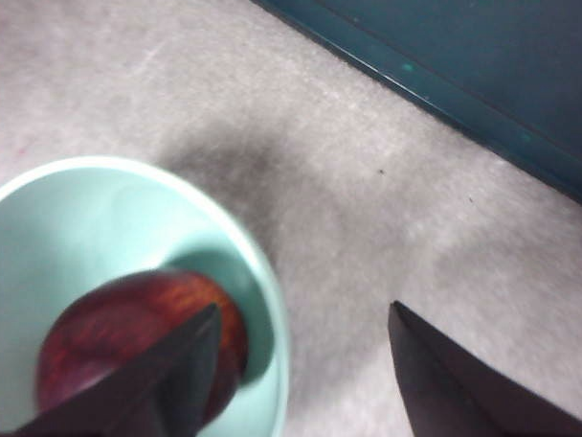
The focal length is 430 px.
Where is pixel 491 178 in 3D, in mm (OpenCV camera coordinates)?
(73, -15, 157)

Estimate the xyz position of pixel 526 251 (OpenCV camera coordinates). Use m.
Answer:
(0.085, 0.012, 0.154)

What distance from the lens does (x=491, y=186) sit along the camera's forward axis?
15.7cm

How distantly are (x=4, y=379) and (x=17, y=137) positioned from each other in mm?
105

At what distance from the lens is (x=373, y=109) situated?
0.545 feet

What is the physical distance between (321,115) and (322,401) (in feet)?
0.369

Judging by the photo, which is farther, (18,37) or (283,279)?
(18,37)

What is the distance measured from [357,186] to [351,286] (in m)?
0.039

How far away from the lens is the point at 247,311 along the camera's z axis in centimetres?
16.3

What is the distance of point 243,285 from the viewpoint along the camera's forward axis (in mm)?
164

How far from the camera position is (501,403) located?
7.2 cm

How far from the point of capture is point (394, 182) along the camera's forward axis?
0.164 metres

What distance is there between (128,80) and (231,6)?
0.054 meters

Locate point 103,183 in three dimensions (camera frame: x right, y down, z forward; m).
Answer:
(-0.063, -0.012, 0.148)

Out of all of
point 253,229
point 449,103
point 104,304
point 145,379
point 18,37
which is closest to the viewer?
point 145,379

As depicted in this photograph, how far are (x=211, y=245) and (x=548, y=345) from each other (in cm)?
12.9

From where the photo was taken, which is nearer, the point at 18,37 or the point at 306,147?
the point at 306,147

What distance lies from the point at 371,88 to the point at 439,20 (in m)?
0.034

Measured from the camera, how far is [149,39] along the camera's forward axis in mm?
187

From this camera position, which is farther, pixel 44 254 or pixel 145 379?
pixel 44 254

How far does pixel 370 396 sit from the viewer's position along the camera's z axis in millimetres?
166

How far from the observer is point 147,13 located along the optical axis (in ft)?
0.613

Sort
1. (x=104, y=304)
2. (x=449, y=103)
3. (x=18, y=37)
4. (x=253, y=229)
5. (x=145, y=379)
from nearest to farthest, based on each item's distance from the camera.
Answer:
(x=145, y=379)
(x=104, y=304)
(x=449, y=103)
(x=253, y=229)
(x=18, y=37)
